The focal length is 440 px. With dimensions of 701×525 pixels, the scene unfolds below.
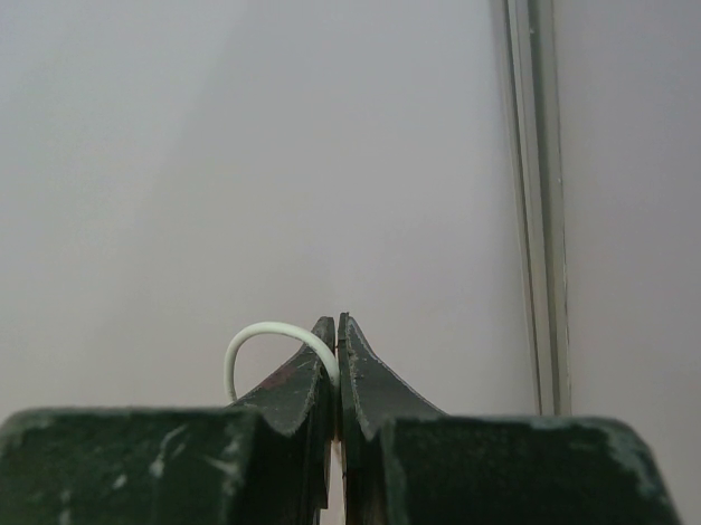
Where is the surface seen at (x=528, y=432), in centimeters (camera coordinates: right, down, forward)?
(1.4, 1.3, 3.3)

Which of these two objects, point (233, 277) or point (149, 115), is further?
point (233, 277)

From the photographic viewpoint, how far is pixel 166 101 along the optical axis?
1.135 ft

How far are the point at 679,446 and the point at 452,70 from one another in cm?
35.9

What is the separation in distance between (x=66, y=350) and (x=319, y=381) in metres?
0.432

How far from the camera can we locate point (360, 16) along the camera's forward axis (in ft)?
1.122

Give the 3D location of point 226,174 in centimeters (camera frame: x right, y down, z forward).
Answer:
(-10.7, -7.6, 37.7)

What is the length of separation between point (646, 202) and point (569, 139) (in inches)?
3.59

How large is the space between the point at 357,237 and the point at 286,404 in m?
0.347

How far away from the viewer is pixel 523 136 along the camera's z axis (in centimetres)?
38.0

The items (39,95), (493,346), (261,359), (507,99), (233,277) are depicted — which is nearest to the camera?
(39,95)

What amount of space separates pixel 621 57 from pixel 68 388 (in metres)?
0.561

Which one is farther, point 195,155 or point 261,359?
point 261,359

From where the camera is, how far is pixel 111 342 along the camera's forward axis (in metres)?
0.427

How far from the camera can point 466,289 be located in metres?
0.467

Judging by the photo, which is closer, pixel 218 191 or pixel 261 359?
pixel 218 191

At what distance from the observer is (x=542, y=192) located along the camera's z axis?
409mm

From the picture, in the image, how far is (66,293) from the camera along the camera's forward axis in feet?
1.308

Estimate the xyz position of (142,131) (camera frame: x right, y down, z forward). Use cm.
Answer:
(-16.8, -10.6, 35.2)

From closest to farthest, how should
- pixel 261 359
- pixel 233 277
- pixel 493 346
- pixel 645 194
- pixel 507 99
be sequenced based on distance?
1. pixel 645 194
2. pixel 507 99
3. pixel 233 277
4. pixel 261 359
5. pixel 493 346

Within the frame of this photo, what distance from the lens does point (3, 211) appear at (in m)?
0.361

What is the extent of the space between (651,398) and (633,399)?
0.029 metres

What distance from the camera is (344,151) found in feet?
1.263
